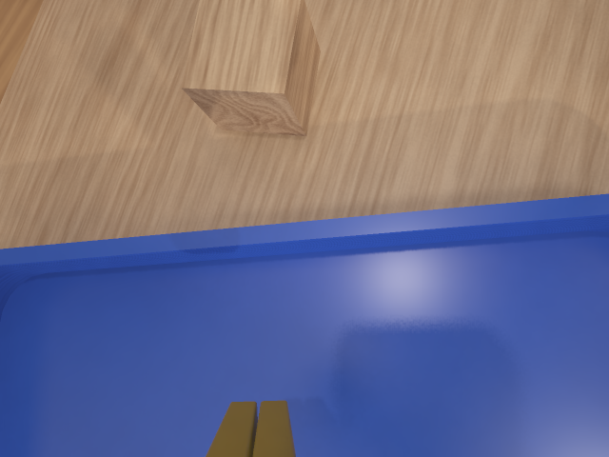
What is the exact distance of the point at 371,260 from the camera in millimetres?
153

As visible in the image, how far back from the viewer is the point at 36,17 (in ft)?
0.674

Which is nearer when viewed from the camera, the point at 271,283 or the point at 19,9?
the point at 271,283

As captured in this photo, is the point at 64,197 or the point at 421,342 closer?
the point at 421,342

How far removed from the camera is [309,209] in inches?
6.46

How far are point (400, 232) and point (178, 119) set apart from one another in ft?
0.323

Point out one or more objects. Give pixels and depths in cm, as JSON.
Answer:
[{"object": "cube", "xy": [253, 65], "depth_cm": 14.2}]

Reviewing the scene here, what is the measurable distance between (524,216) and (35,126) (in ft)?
0.603

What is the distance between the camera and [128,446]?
158 millimetres

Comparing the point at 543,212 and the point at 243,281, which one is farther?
the point at 243,281

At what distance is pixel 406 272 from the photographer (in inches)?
5.92

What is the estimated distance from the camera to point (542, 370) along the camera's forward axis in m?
0.137

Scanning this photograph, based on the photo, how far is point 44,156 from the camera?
0.191m

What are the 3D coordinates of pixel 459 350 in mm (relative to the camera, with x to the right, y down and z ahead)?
(46, 36, 143)

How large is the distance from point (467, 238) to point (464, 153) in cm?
3.0

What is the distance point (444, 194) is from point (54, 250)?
0.411ft

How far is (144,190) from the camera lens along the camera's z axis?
0.179 metres

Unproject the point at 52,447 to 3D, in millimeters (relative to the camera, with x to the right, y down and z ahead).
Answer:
(-85, 74, 163)
